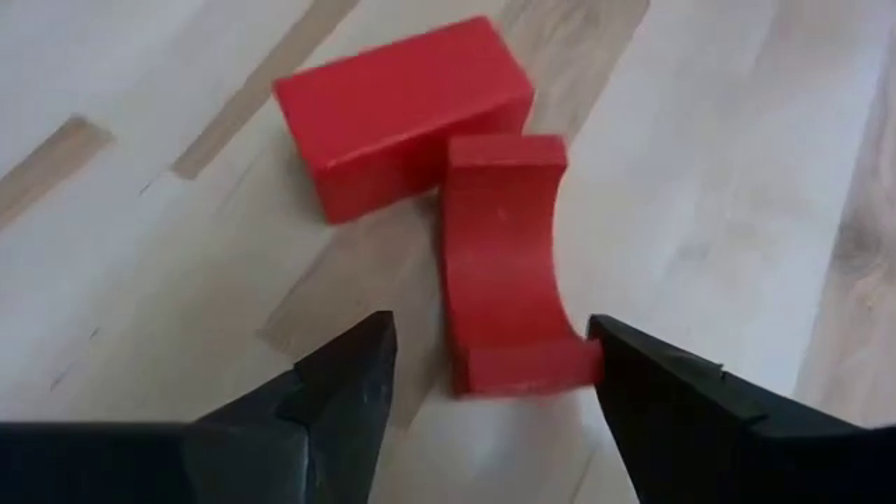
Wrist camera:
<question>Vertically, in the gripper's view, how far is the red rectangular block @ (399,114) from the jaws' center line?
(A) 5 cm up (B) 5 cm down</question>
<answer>A</answer>
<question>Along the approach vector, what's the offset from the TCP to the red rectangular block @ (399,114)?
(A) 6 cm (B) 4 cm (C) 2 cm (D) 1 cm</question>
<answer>C</answer>
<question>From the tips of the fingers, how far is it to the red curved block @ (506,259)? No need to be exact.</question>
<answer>2 cm</answer>
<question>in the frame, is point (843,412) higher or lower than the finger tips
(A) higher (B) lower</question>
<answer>B</answer>
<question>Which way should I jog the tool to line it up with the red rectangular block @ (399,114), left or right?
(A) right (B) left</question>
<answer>B</answer>
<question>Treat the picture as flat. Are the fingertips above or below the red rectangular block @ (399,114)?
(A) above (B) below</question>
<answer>B</answer>
